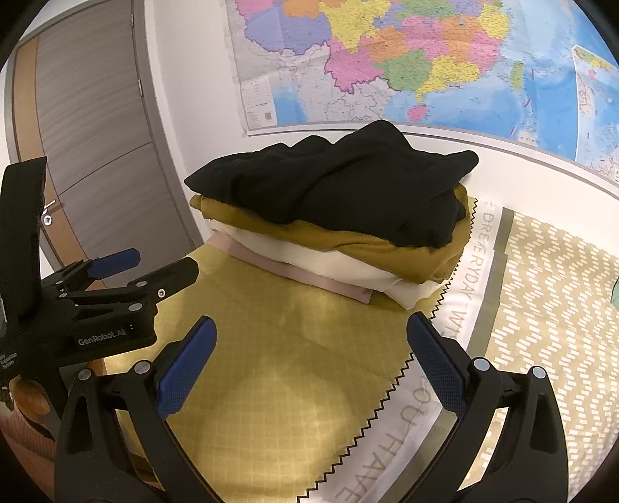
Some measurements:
**Question:** what depth is pixel <274, 170> at
I need it in metres. Answer in a sentence.
**Answer:** The z-distance from the camera to pixel <274, 170> is 0.24m.

**Question:** I'd like the distance from the camera to pixel <242, 84>. I need it in metres. Answer in a sentence.
**Answer:** The picture puts pixel <242, 84> at a depth of 0.52m.

**Question:** What's the distance from my viewpoint to pixel <306, 102>? I need it in metres. Answer in a sentence.
**Answer:** The depth of pixel <306, 102> is 0.44m.

**Question:** What is the distance between the camera and pixel <113, 243>? I need it in metres. Answer in a sentence.
**Answer:** Pixel <113, 243> has a depth from the camera of 0.92m.

**Question:** Taking pixel <249, 266> as the closer one, how much farther is pixel <158, 214>? I need it in metres. Answer in a sentence.
**Answer:** Compared with pixel <249, 266>, pixel <158, 214> is farther from the lens by 0.77m.

